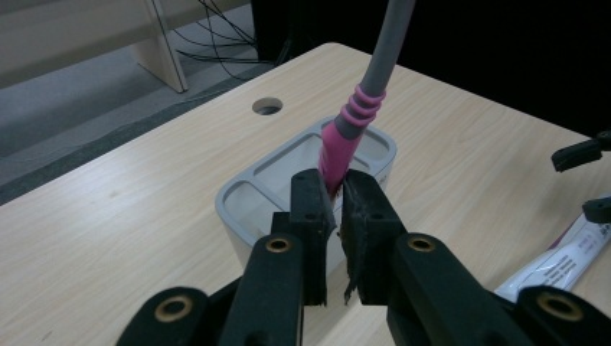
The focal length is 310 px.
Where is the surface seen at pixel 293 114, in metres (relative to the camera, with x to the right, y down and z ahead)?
(-0.020, -0.093, 0.495)

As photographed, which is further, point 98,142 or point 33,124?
point 33,124

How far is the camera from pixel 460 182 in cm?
38.6

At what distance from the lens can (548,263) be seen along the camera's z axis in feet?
0.916

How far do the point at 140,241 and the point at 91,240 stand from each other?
5.6 cm

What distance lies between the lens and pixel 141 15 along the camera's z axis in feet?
4.810

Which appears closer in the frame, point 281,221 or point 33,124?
point 281,221

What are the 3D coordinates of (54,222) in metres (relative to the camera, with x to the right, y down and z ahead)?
(-0.293, 0.058, 0.361)

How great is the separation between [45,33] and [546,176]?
1.680 metres

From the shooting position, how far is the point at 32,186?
4.299 feet

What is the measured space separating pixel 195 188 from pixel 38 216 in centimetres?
18.3

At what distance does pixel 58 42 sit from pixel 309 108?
1358mm

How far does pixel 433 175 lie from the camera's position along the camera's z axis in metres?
0.396

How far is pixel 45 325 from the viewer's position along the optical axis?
28.1 cm

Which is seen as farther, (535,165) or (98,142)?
(98,142)

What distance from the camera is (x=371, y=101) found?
0.082m

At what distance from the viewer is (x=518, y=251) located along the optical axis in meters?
0.319

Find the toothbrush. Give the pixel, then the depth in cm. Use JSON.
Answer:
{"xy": [339, 149], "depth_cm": 9.4}
